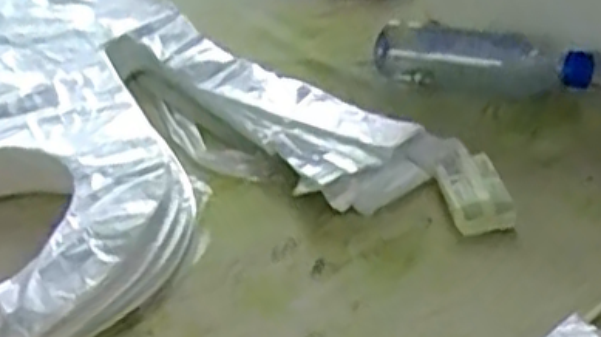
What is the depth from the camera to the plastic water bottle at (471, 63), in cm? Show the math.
Edges: (374, 44), (594, 76)
Physical size parallel to the image plane ≈ 21.5 cm
Apparent size = √((594 - 374)² + (76 - 44)²) = 222 px
Focal length ≈ 940 px
Distance = focal length · physical size / apparent size = 940 · 21.5 / 222 = 91.0 cm
